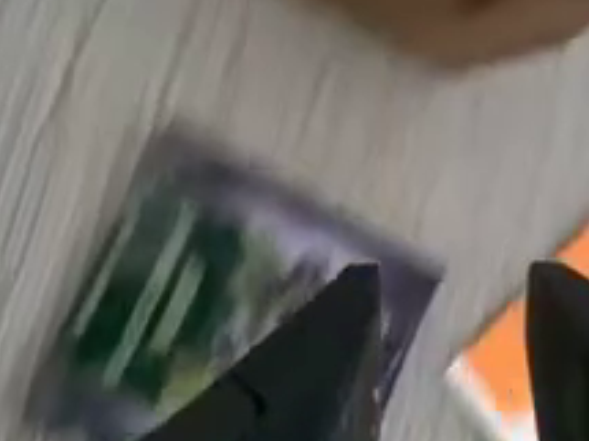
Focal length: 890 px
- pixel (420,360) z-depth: 22.7 centimetres
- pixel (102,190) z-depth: 19.3 centimetres
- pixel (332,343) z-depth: 8.1 centimetres
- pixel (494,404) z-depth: 23.5 centimetres
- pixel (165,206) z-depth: 19.9 centimetres
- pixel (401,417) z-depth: 22.5 centimetres
